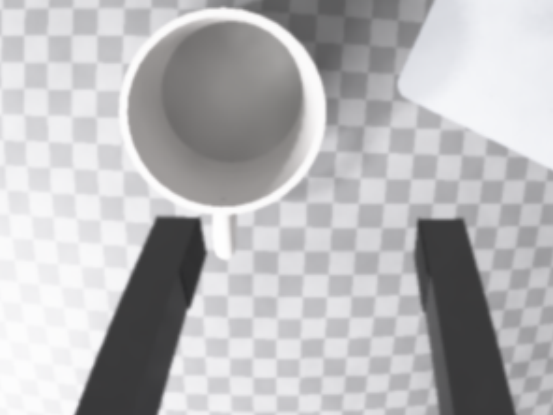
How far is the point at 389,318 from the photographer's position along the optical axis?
0.38m

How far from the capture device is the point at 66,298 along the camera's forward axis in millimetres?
365

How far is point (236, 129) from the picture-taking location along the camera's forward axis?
32.8cm

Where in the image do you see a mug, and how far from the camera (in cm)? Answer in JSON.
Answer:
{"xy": [223, 114], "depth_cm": 32.5}

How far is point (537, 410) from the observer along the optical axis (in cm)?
41.5

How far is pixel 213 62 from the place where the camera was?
316mm

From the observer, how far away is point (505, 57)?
0.32m

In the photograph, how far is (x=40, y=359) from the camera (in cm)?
38.1
